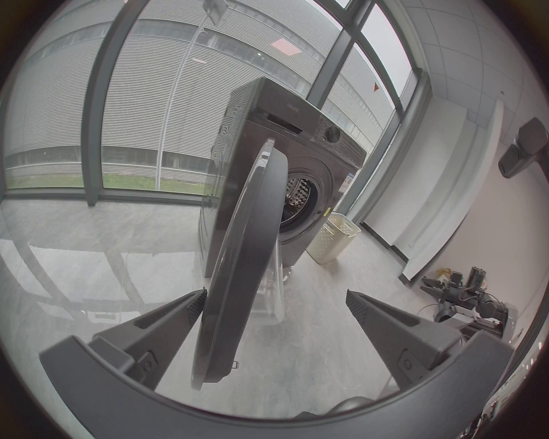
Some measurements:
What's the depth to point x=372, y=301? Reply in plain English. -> That's 7.0 cm.
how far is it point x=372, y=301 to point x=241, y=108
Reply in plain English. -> I get 48.2 cm.
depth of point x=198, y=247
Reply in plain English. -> Point x=198, y=247 sits about 81.1 cm away.
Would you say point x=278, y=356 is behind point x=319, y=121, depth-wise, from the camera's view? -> Yes.
